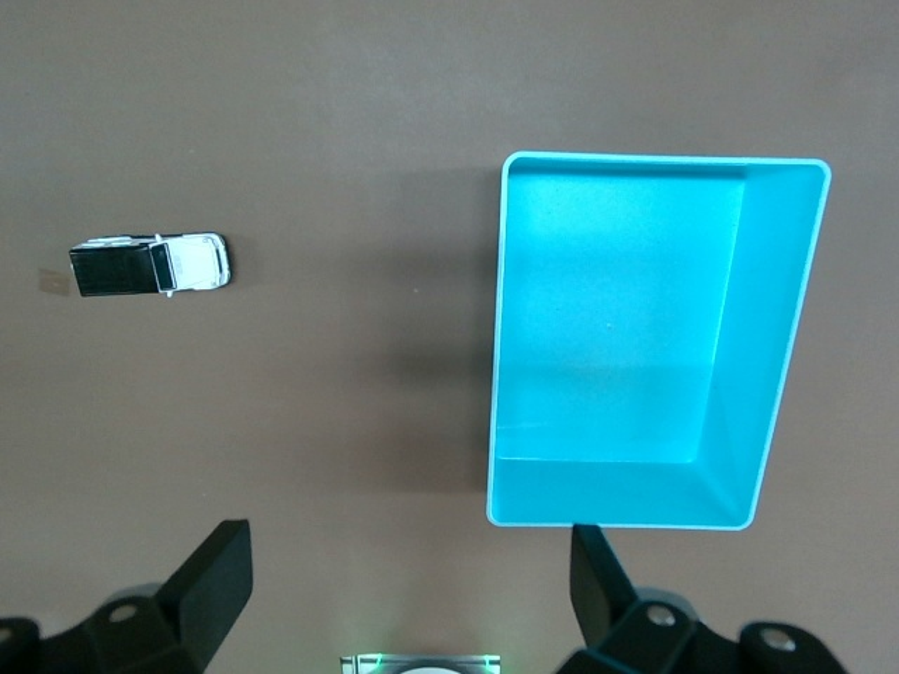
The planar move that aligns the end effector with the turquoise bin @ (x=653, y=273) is 0.206 metres right and 0.081 metres up.
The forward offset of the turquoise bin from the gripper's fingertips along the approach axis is 0.365 metres.
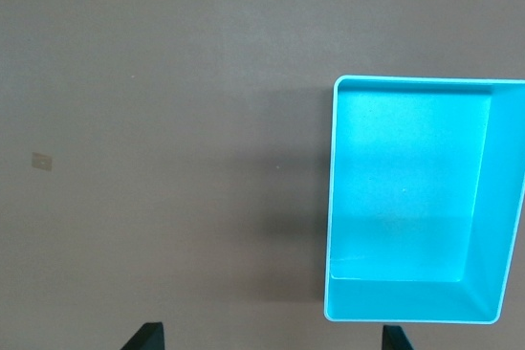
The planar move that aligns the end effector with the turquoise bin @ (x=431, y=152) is 0.205 metres right and 0.084 metres up.
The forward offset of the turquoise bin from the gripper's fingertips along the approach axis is 0.387 metres.
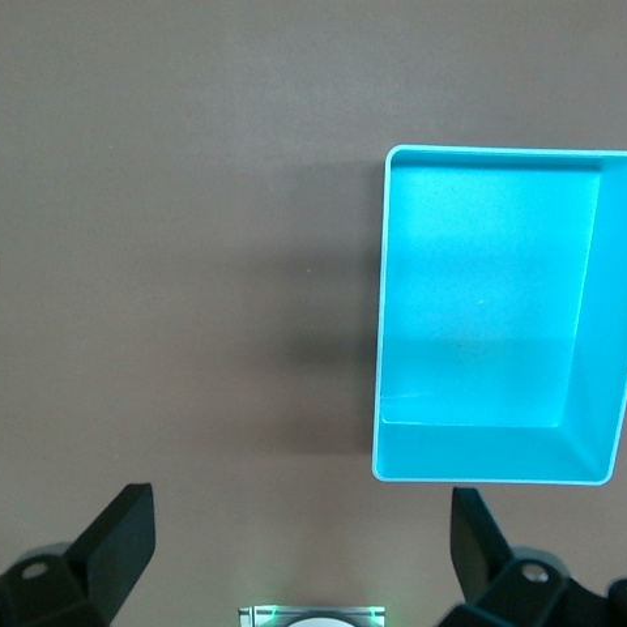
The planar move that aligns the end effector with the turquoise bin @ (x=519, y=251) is 0.205 metres right and 0.084 metres up.
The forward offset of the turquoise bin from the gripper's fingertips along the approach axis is 0.387 metres.
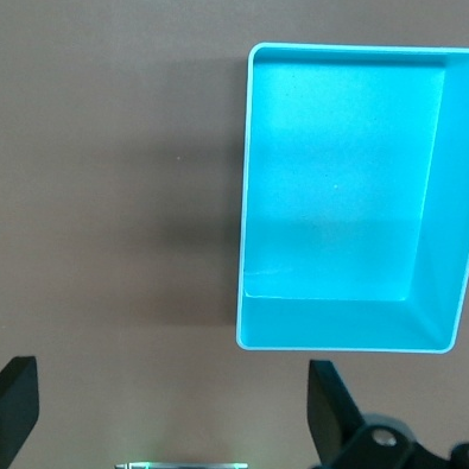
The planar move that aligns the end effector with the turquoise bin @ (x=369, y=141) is 0.204 metres right and 0.088 metres up.
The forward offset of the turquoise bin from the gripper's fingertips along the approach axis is 0.386 metres.
